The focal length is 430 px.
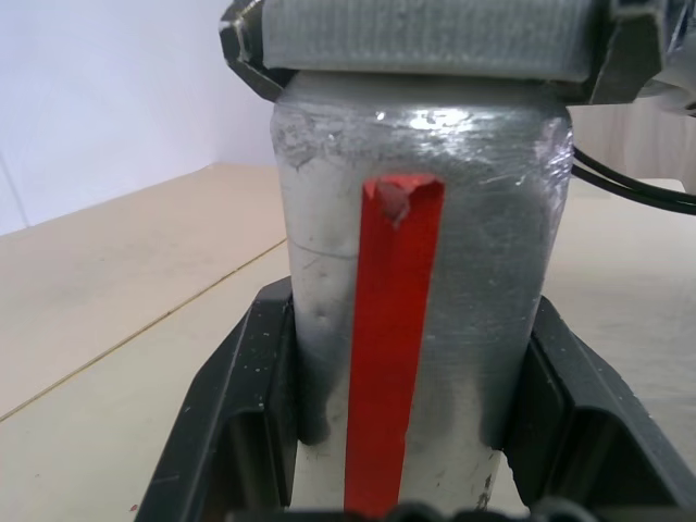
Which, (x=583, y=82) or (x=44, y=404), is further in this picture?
(x=44, y=404)

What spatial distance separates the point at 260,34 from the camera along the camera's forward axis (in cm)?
6.2

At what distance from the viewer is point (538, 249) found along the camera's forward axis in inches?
2.36

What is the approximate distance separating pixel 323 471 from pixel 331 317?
3.3 cm

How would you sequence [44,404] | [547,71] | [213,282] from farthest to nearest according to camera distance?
[213,282], [44,404], [547,71]

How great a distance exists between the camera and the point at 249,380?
0.203 ft

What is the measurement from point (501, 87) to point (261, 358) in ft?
0.167

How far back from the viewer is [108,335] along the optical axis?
314 millimetres

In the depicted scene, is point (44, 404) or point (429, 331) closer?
point (429, 331)

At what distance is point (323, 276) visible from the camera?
6.3 centimetres

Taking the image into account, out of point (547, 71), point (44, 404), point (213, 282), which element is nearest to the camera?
point (547, 71)

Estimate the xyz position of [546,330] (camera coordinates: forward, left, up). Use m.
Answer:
(0.070, -0.032, -0.012)

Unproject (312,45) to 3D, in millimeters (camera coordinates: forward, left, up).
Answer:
(56, 5, 28)

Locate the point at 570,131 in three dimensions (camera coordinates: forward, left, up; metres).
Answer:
(0.060, -0.031, 0.018)

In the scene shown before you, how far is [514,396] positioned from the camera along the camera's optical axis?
71 millimetres

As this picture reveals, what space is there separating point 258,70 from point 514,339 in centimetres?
5.5

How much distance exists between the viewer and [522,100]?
57 millimetres

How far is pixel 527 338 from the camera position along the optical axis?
0.067 metres

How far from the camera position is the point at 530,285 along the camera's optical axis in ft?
0.202

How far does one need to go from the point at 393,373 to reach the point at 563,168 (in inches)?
1.46

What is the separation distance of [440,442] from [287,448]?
24 mm
